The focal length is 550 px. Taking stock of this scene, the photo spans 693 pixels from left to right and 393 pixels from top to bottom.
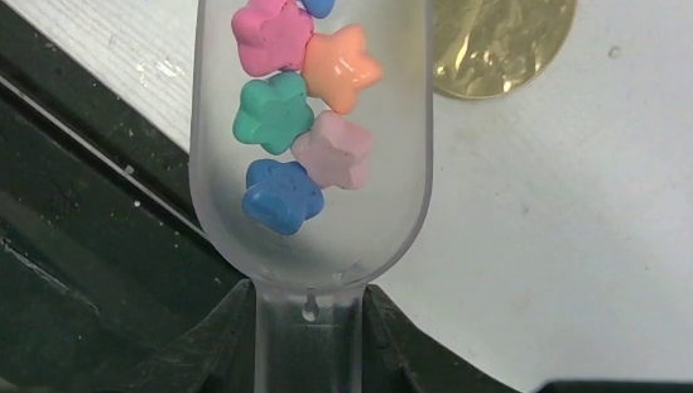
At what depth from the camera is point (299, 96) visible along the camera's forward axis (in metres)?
0.139

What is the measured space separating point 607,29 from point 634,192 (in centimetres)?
8.7

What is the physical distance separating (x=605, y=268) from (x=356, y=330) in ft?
0.762

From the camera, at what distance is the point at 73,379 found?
293 millimetres

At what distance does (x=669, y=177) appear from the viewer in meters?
0.296

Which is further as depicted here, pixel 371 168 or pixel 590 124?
pixel 590 124

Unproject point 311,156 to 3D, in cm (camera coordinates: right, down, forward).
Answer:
(-0.9, -1.0, 13.5)

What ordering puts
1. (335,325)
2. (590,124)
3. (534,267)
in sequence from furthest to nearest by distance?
(534,267) > (590,124) > (335,325)

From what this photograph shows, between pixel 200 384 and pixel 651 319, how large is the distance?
32.3 cm

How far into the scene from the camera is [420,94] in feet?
0.460

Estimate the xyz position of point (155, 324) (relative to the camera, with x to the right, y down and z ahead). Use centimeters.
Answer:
(-10.3, 6.9, 28.9)

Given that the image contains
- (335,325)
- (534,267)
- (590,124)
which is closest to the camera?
(335,325)

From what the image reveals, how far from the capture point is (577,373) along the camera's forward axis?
332mm

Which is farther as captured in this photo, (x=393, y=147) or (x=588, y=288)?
(x=588, y=288)

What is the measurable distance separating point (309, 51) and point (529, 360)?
0.257m

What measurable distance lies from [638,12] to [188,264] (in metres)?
0.252

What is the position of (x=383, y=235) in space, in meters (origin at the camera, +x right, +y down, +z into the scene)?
(0.008, 0.009, 0.130)

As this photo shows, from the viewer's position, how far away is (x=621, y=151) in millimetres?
289

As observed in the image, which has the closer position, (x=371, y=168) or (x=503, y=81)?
(x=371, y=168)

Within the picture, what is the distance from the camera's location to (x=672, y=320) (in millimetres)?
327

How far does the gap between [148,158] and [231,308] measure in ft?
0.567

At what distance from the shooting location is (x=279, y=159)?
135mm

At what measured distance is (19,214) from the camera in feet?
0.860
